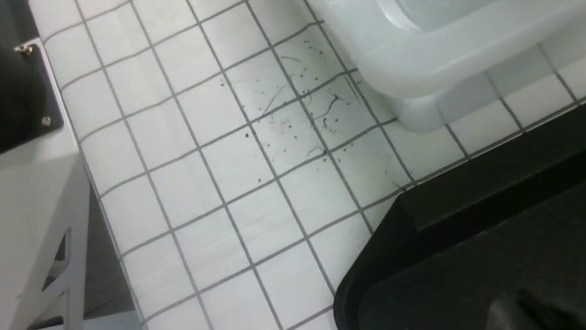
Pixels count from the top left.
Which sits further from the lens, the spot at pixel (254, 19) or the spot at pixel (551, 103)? the spot at pixel (254, 19)
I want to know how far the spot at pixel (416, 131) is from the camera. 397 millimetres
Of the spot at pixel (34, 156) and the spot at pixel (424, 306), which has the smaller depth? the spot at pixel (424, 306)
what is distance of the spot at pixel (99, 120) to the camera 451 millimetres
